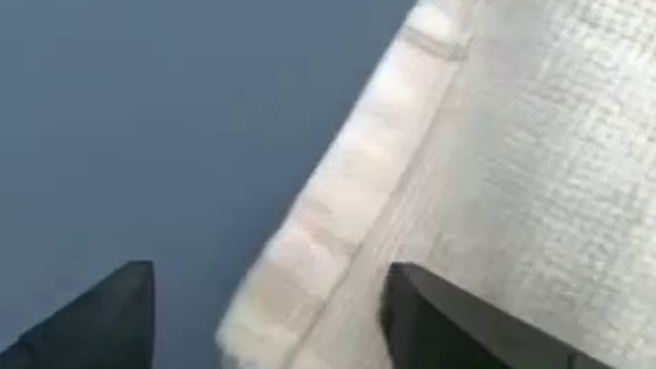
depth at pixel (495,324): 87 millimeters
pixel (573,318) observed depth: 103 millimeters
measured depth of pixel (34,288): 121 millimeters
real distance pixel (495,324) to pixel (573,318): 22 millimeters
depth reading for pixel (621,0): 109 millimeters
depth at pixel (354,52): 120 millimeters
